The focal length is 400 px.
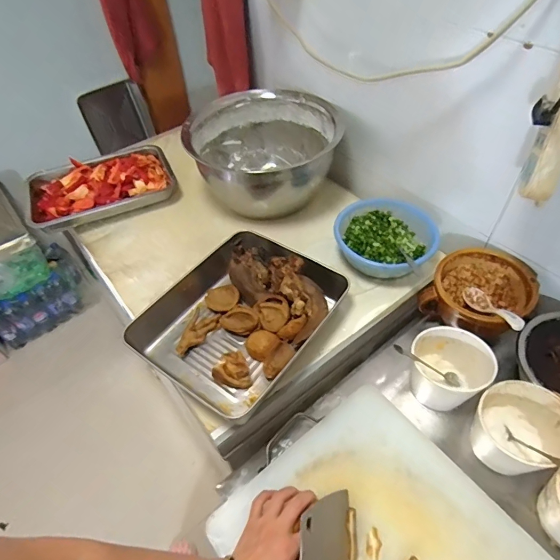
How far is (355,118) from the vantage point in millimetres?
815

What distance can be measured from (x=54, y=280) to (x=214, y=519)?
4.289 ft

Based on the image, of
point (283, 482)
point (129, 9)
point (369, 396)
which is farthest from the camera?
point (129, 9)

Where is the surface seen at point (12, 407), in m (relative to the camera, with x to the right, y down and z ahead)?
(-1.035, 0.494, 1.556)

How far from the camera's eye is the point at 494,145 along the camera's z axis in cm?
62.7

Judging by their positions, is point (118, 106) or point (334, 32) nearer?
point (334, 32)

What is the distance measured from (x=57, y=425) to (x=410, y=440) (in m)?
1.55

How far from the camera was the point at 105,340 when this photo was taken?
5.568 ft

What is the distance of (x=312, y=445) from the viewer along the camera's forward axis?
57.6cm

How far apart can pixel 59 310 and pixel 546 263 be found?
5.300ft

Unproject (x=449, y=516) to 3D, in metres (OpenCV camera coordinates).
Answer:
(0.217, 0.303, 0.516)

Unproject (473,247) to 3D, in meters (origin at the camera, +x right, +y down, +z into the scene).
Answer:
(0.343, -0.058, 0.711)

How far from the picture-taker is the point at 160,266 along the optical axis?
2.522ft

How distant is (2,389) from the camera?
60.20 inches

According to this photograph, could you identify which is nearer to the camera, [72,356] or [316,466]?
[316,466]

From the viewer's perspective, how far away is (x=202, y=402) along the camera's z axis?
59.6 cm

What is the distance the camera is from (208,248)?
777mm

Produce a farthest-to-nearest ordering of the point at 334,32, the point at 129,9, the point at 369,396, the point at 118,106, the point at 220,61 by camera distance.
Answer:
the point at 118,106, the point at 129,9, the point at 220,61, the point at 334,32, the point at 369,396

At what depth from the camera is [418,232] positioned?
0.76 m

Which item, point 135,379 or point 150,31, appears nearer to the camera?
point 150,31

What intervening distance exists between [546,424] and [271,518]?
395mm

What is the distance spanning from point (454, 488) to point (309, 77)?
0.82m

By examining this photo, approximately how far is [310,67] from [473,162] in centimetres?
40.5
